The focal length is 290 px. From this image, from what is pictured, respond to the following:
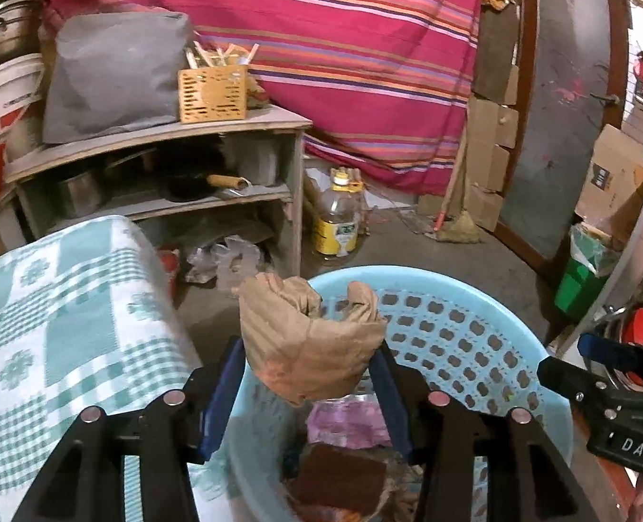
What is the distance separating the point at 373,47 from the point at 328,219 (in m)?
0.692

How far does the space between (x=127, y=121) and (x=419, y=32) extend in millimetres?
1110

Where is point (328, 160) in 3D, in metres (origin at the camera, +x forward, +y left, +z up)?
(1.146, -0.033, 0.410)

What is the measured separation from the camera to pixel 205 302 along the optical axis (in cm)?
87.6

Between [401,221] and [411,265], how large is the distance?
0.379 metres

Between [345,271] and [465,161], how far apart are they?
55.53 inches

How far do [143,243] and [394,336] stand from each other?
32.5 cm

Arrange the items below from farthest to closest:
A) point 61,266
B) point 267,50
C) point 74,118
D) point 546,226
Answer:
point 546,226 → point 267,50 → point 74,118 → point 61,266

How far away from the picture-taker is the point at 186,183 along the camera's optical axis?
2.109 feet

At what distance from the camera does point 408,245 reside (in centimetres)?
128.6

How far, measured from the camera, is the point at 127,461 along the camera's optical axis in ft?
0.361

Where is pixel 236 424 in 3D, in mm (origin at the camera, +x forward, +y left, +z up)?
(130, 43, -85)

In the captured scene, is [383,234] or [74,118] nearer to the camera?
[74,118]

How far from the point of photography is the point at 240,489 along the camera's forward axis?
0.103 metres

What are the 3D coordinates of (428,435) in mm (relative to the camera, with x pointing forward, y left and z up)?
(63, -28, -45)

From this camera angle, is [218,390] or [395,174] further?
[395,174]

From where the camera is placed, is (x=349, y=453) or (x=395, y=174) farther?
(x=395, y=174)

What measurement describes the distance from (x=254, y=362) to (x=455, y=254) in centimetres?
132.0

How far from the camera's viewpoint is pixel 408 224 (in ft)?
4.736

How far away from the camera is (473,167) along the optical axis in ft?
4.442

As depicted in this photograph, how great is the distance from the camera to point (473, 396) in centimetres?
25.0

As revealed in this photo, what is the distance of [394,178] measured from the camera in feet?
4.227

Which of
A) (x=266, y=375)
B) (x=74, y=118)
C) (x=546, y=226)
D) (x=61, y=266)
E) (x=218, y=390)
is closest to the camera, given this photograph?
(x=218, y=390)
